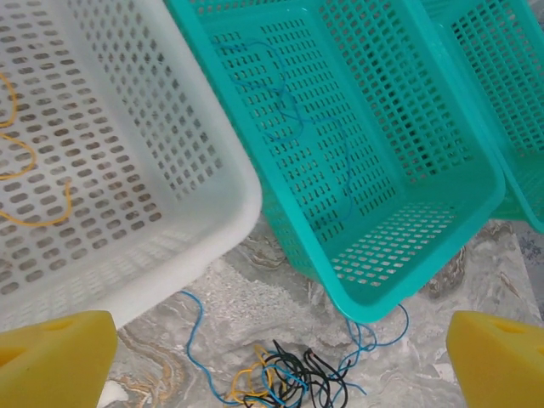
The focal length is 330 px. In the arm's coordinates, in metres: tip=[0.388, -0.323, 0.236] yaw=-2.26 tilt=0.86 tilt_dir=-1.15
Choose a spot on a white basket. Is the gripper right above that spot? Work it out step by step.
White basket: pixel (121, 116)
Going straight down, the gripper lands at: (164, 315)
Gap right in the image: about -0.053 m
Gap up in the image: about 0.165 m
Image right, in the arm's axes = (cos(yaw), sin(yaw)) = (cos(-2.26), sin(-2.26)) = (-0.636, -0.772)
Image up, in the arm's axes = (-sin(yaw), cos(yaw)) = (0.772, -0.636)
Move = gap right * image right + gap up * image up = -0.053 * (-0.636, -0.772) + 0.165 * (0.772, -0.636) = (0.161, -0.064) m
Goal = tip + move = (0.388, -0.323) + (0.161, -0.064) = (0.549, -0.387) m
Length of the move = sqrt(0.161^2 + (-0.064)^2) = 0.173 m
Lined up (within 0.02 m)? 0.173 >= 0.02, so no
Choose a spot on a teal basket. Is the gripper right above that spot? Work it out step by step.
Teal basket: pixel (359, 131)
Going straight down, the gripper lands at: (164, 315)
Gap right in the image: about 0.215 m
Gap up in the image: about 0.219 m
Image right, in the arm's axes = (cos(yaw), sin(yaw)) = (cos(-2.26), sin(-2.26)) = (-0.636, -0.772)
Image up, in the arm's axes = (-sin(yaw), cos(yaw)) = (0.772, -0.636)
Move = gap right * image right + gap up * image up = 0.215 * (-0.636, -0.772) + 0.219 * (0.772, -0.636) = (0.032, -0.305) m
Goal = tip + move = (0.388, -0.323) + (0.032, -0.305) = (0.420, -0.628) m
Length of the move = sqrt(0.032^2 + (-0.305)^2) = 0.307 m
Lined up (within 0.02 m)? 0.307 >= 0.02, so no
